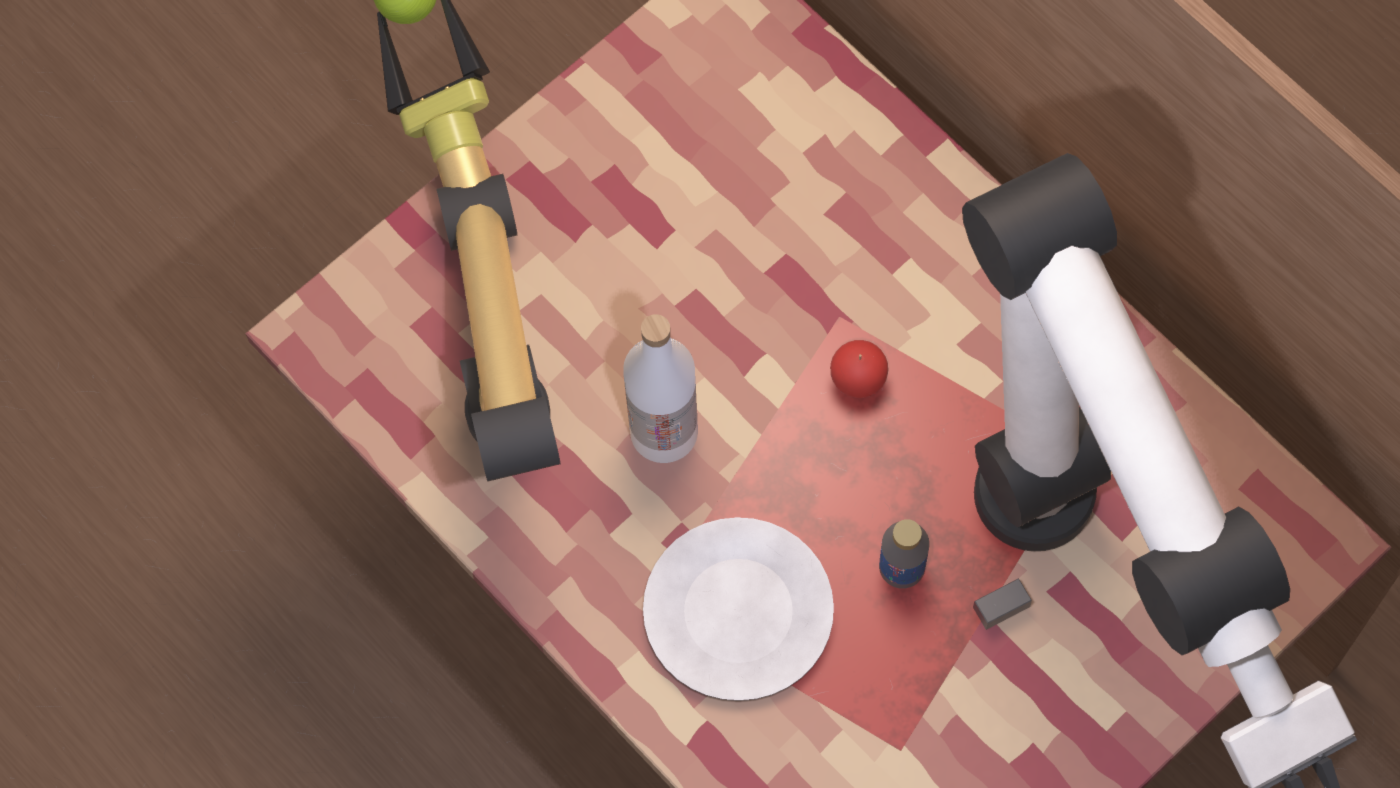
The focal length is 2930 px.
[request] Based on this photo, what's the distance between the bottle at pixel (661, 394) and the block at pixel (1002, 604) (meters)?
[reply] 0.44 metres.
[request] Roughly how far is the plate at pixel (738, 608) from the spot at pixel (171, 765) in the actual scene (meters)?
[reply] 0.97 metres.
[request] Between the spot at pixel (429, 105) and the spot at pixel (310, 214), what's the distance (meters)?
[reply] 0.76 metres.
[request] Estimate the distance between the camera and the bottle at pixel (661, 394). Give it in meters.
[reply] 3.08 metres.
[request] Do you think the block at pixel (1002, 604) or the spot at pixel (180, 90) is closer to the camera?
[reply] The block at pixel (1002, 604).
[request] Based on this photo, what's the distance between the spot at pixel (1005, 539) and the spot at pixel (630, 200) (meters)?
[reply] 0.59 metres.
